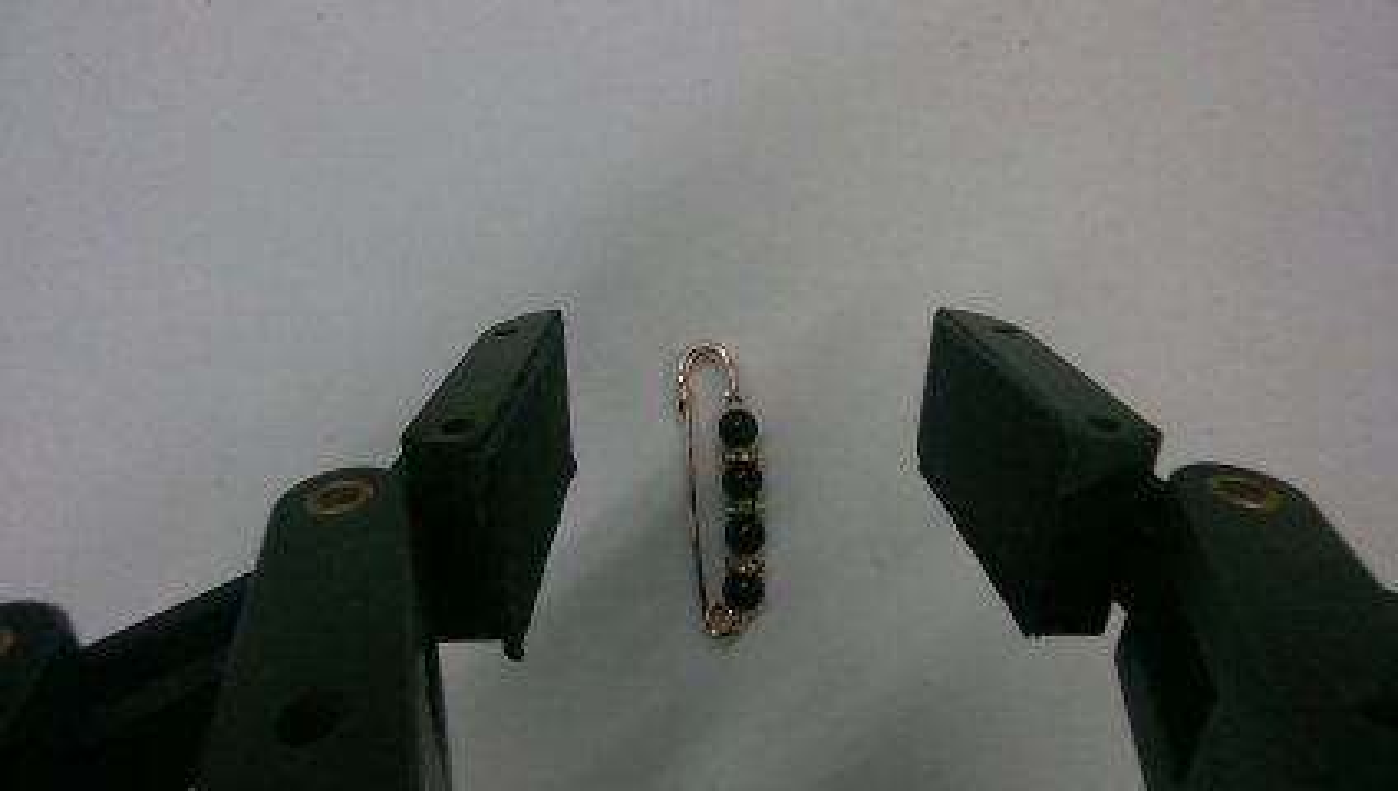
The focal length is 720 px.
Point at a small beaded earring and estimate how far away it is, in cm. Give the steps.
Location: (743, 535)
Endpoints: (712, 343), (736, 632)
Size in pixels = √((736 - 712)² + (632 - 343)²) = 290 px
Real size ≈ 5.8 cm
Distance from the camera = focal length × real size / size in pixels = 720 × 5.8 / 290 = 14.4 cm
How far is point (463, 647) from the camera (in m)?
0.14
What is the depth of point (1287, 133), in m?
0.16
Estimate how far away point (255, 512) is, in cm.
14.2
